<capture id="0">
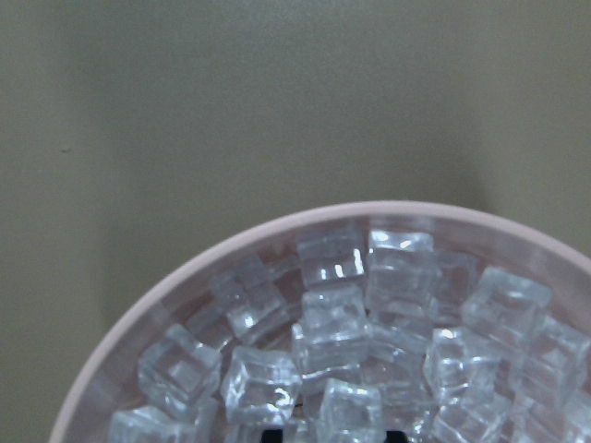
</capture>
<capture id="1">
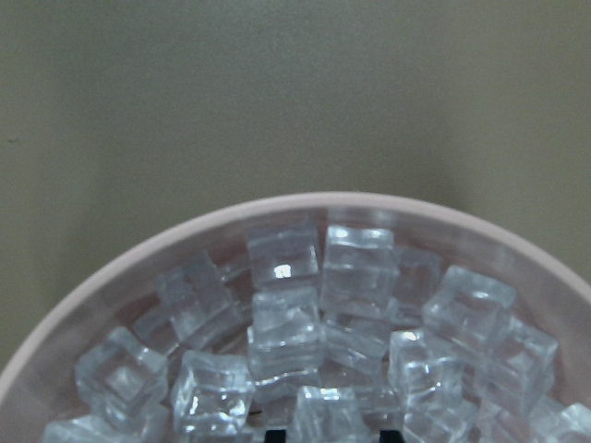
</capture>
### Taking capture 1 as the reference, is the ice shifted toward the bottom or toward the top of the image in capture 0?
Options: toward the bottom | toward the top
toward the bottom

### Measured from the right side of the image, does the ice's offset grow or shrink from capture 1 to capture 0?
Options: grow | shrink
grow

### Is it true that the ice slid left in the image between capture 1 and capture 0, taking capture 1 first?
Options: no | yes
yes

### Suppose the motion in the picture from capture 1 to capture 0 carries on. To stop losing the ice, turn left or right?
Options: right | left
left

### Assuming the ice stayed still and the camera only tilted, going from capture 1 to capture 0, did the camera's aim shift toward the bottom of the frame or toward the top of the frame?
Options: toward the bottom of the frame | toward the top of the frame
toward the top of the frame

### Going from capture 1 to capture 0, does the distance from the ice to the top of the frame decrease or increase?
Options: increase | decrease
increase

